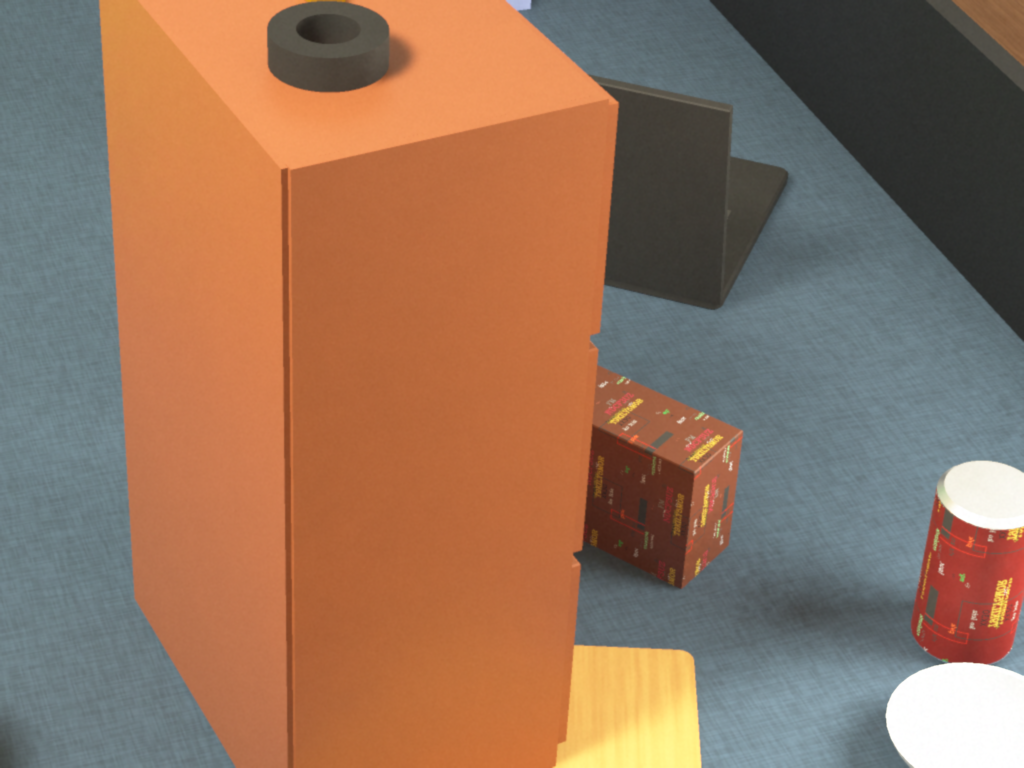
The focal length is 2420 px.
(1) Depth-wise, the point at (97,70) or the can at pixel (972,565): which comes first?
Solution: the can at pixel (972,565)
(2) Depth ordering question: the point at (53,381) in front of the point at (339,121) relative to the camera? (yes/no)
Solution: no
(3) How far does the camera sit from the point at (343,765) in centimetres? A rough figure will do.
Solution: 136 cm
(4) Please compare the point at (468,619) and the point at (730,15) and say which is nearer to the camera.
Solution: the point at (468,619)
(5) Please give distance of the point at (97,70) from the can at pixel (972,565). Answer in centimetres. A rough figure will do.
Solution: 99 cm
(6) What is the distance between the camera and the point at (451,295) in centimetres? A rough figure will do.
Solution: 120 cm
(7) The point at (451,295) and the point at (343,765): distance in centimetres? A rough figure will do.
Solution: 31 cm
